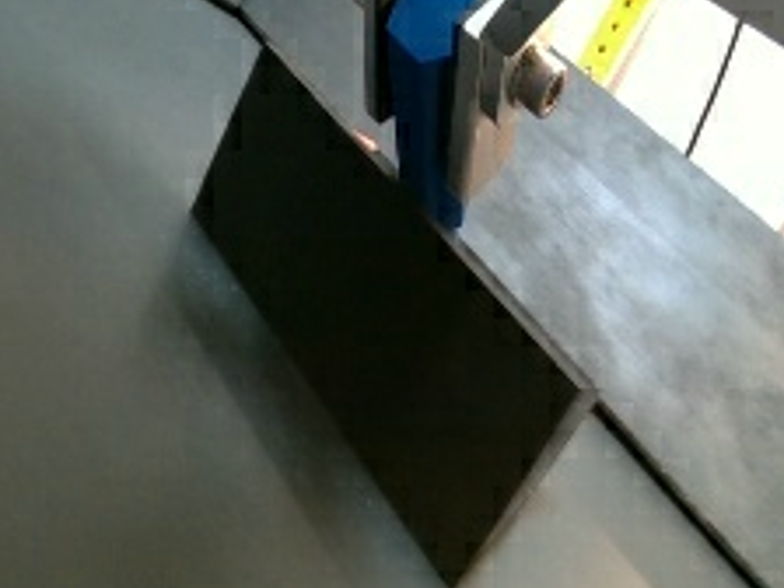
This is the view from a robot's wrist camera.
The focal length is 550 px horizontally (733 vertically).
I'm about to grab the fixture. How wide is it? 5.0 cm wide.
How far does the fixture extend at its longest? Best guess, 11.9 cm.
Give me the range from the camera to the fixture. Close to 14.5 cm.
